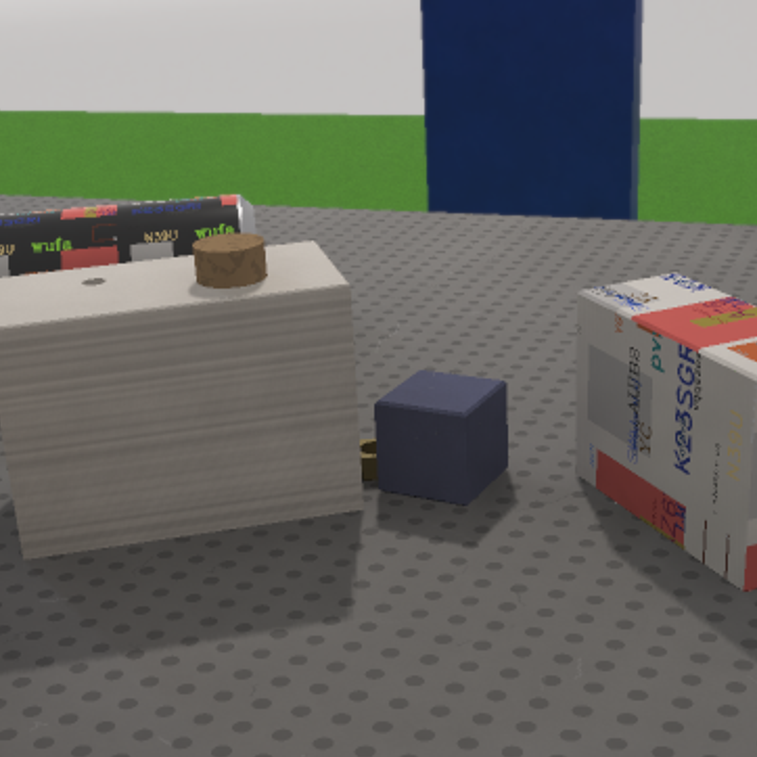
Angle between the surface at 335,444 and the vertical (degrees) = 0
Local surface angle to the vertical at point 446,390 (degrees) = 90
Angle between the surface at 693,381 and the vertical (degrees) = 0
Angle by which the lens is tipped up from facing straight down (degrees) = 70
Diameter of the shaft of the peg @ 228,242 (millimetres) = 17
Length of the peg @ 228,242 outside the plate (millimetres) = 9
